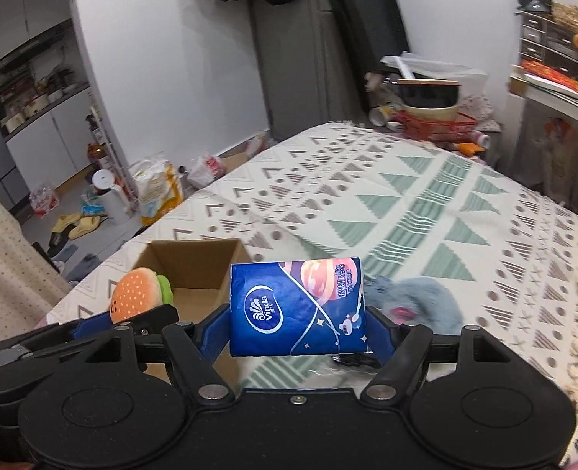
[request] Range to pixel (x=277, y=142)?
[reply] 1720 mm
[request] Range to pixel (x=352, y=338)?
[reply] 119 mm
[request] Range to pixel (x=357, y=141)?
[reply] 657 mm
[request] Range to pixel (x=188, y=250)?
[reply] 370 mm
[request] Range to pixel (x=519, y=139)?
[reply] 690 mm
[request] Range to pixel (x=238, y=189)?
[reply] 596 mm
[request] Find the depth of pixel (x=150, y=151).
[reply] 1302 mm
